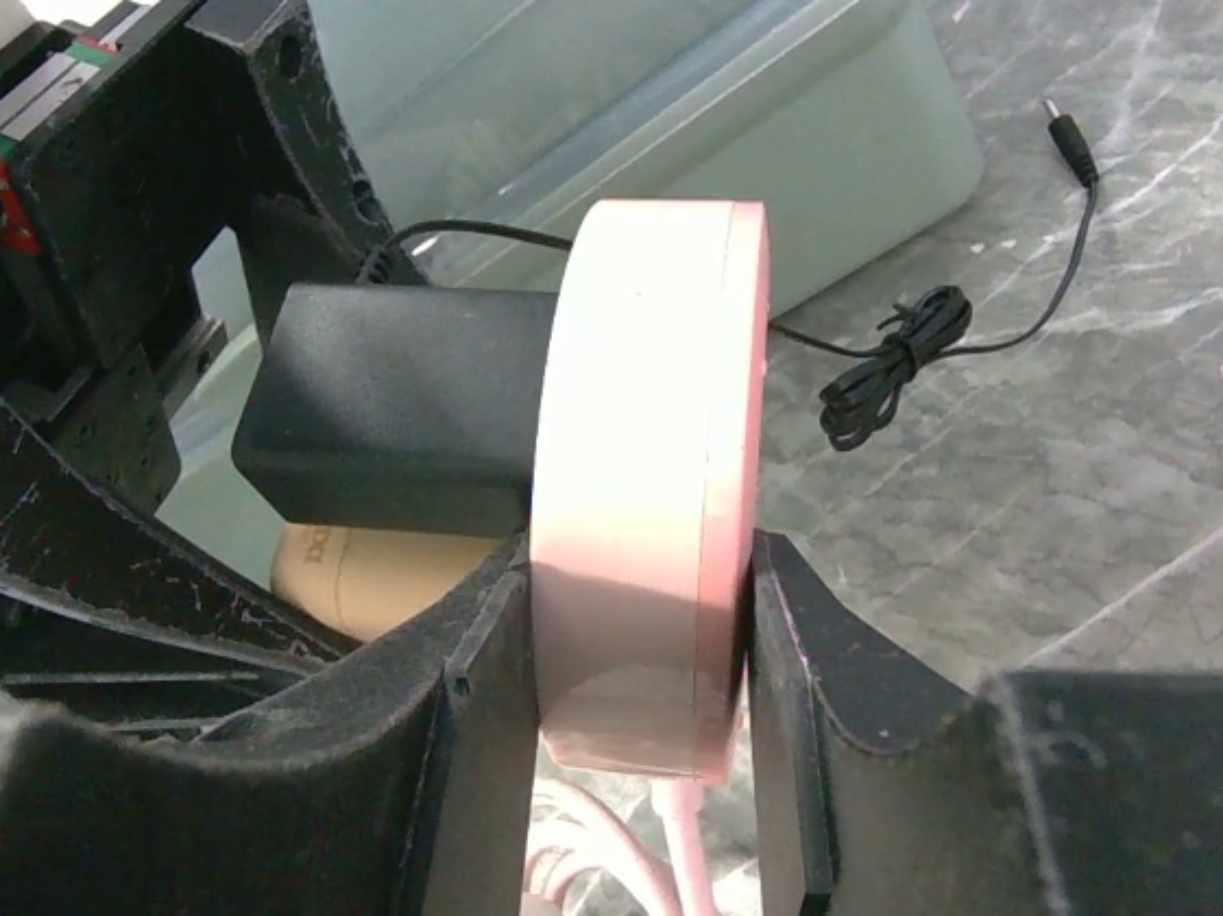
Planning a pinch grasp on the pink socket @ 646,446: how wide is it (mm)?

~28 millimetres

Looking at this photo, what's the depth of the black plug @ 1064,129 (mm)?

~315 millimetres

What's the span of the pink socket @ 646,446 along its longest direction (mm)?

~84 millimetres

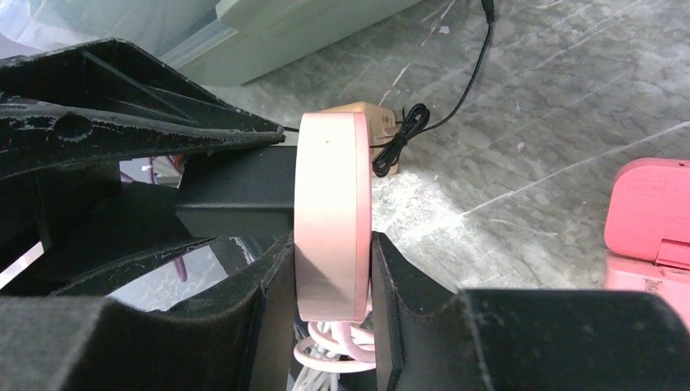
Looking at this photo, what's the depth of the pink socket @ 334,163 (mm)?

~133 millimetres

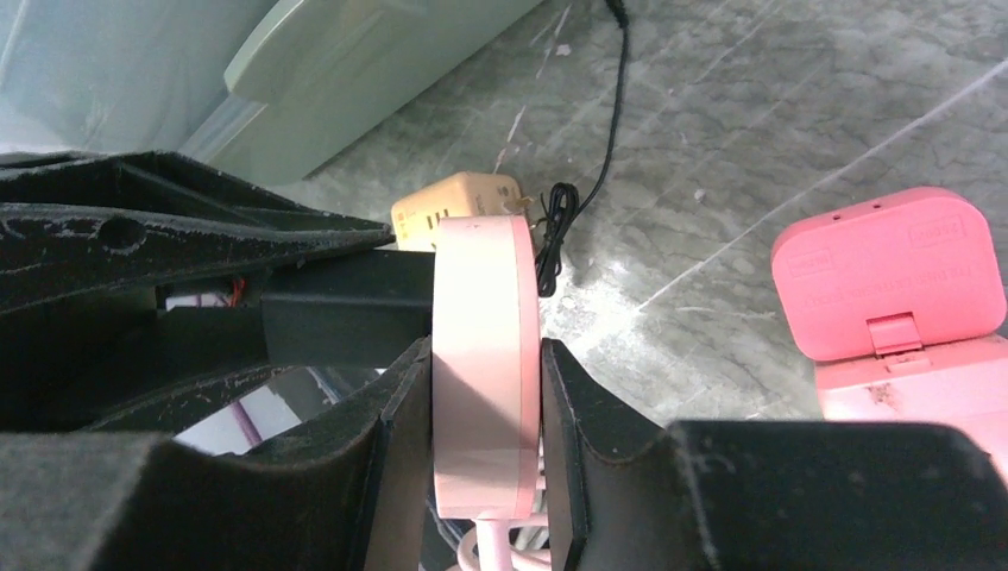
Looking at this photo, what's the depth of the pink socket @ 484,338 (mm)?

~131 millimetres

